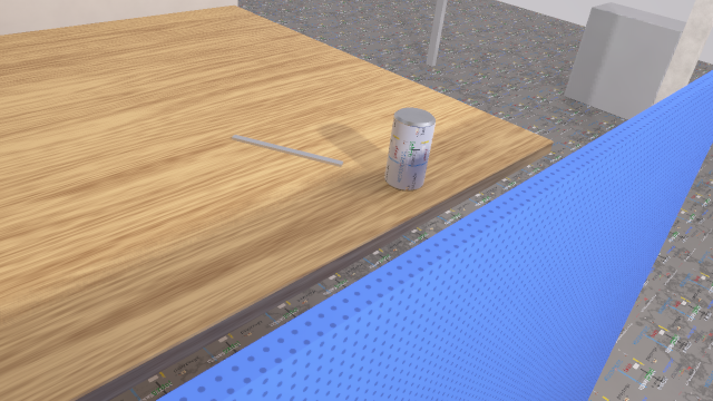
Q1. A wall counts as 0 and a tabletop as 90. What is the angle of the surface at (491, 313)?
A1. about 0 degrees

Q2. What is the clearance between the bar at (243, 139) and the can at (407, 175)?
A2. about 77 mm

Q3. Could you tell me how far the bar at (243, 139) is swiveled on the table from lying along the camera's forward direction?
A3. about 76 degrees

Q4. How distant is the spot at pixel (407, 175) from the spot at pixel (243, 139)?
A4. about 306 mm

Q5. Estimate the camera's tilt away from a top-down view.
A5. about 58 degrees

